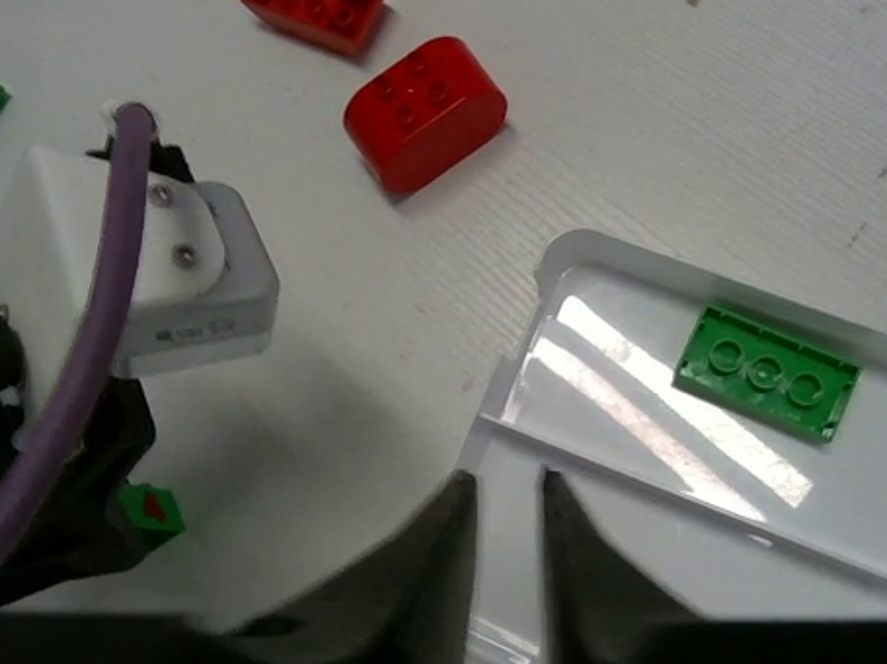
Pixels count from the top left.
How far off are the gripper fingertips from the flat green lego at pixel (767,370)? In centimetres, please.
18 cm
